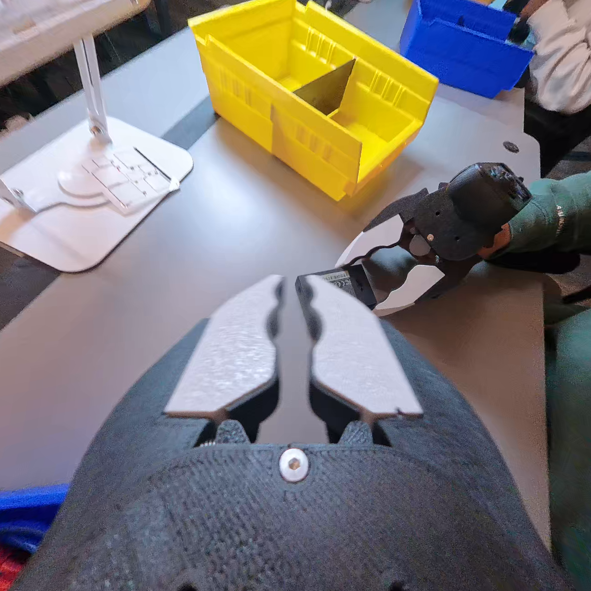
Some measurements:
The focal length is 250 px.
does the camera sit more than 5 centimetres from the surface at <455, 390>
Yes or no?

Yes

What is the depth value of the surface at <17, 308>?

The surface at <17, 308> sits about 24.7 centimetres away.

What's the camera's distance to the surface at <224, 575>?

Somewhere near 3.7 centimetres.

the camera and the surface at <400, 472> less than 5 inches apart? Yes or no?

Yes

